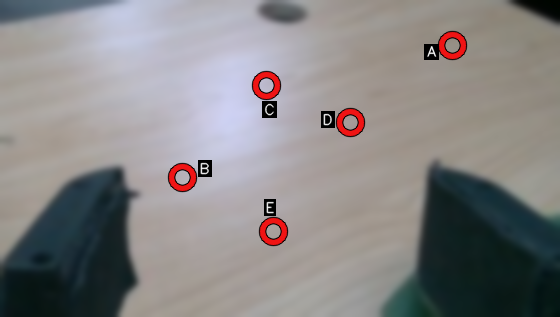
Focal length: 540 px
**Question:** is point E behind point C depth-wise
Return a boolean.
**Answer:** False

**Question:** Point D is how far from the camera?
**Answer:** 407 mm.

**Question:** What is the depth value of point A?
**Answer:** 527 mm.

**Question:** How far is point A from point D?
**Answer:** 180 mm.

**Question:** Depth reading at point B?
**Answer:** 337 mm.

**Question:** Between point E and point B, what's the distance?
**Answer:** 71 mm.

